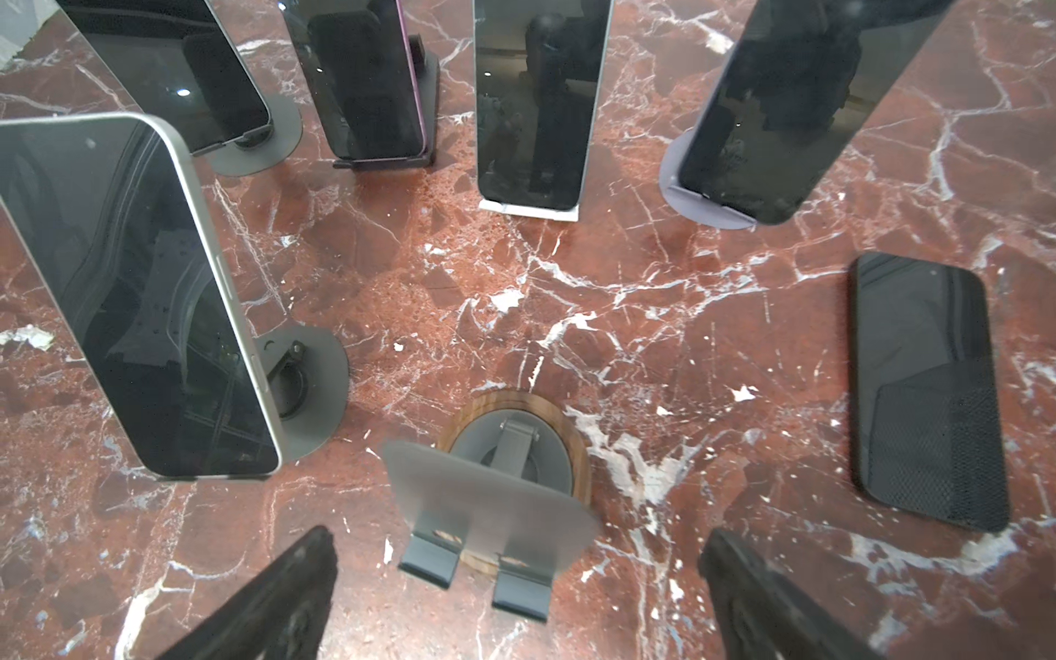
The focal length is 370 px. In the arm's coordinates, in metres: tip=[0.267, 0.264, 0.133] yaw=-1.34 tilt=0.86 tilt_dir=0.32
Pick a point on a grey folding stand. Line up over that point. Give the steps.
Grey folding stand: pixel (467, 507)
Spot straight below the gripper: (533, 517)
Gap right in the image ≈ -0.016 m
Gap up in the image ≈ 0.008 m
Image right, in the arm's axes = (cos(yaw), sin(yaw)) = (cos(-1.34), sin(-1.34)) = (0.229, -0.973)
Image up, in the arm's axes = (-sin(yaw), cos(yaw)) = (0.973, 0.229)
Move = gap right × image right + gap up × image up = -0.016 × (0.229, -0.973) + 0.008 × (0.973, 0.229) = (0.004, 0.017) m
Goal = tip + move = (0.267, 0.264) + (0.004, 0.017) = (0.271, 0.281) m
Distance to move = √(0.004² + 0.017²) = 0.017 m
Lined up before moving (within 0.02 m)? 0.017 < 0.02, so yes
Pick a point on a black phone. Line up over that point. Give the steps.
Black phone: pixel (929, 457)
Spot straight below the gripper: (533, 517)
Gap right in the image ≈ 0.218 m
Gap up in the image ≈ 0.027 m
Image right, in the arm's axes = (cos(yaw), sin(yaw)) = (cos(-1.34), sin(-1.34)) = (0.229, -0.973)
Image up, in the arm's axes = (-sin(yaw), cos(yaw)) = (0.973, 0.229)
Move = gap right × image right + gap up × image up = 0.218 × (0.229, -0.973) + 0.027 × (0.973, 0.229) = (0.076, -0.206) m
Goal = tip + move = (0.267, 0.264) + (0.076, -0.206) = (0.343, 0.058) m
Distance to move = √(0.076² + (-0.206)²) = 0.220 m
Lined up before moving (within 0.02 m)? 0.220 ≥ 0.02, so no
